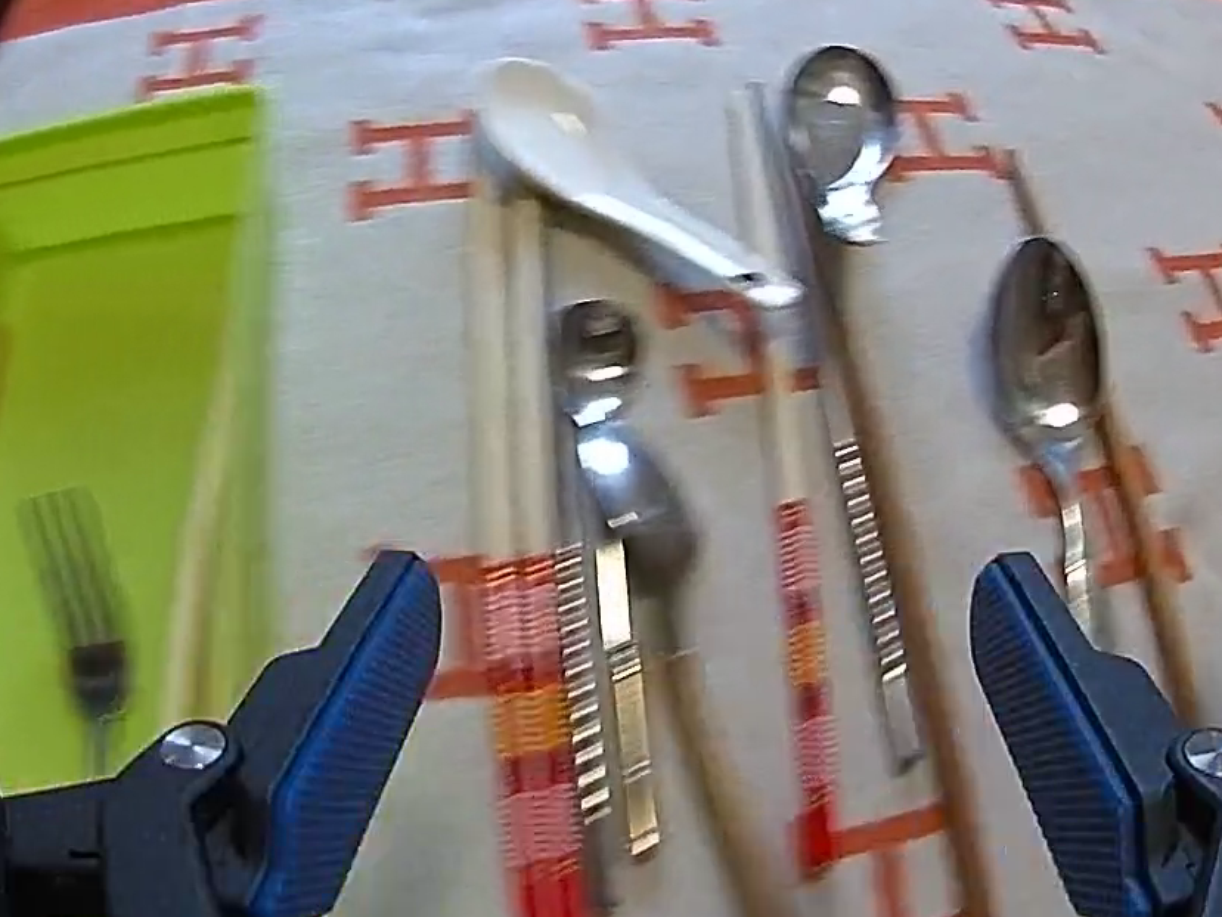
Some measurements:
Were the fork at pixel (64,536) swapped with the white spoon at pixel (539,123), would the fork at pixel (64,536) move toward the left side of the frame?
Answer:
no
To give the fork at pixel (64,536) more sideways clearance from the white spoon at pixel (539,123), which way should the fork at pixel (64,536) be slid in the image, right or left?
Answer:
left
Which half of the photo should I crop off to remove the metal spoon at pixel (834,104), right or left?
Answer:
right
Pulled directly away from the camera, would the fork at pixel (64,536) lead the way ahead of the metal spoon at pixel (834,104)?
Answer:
no
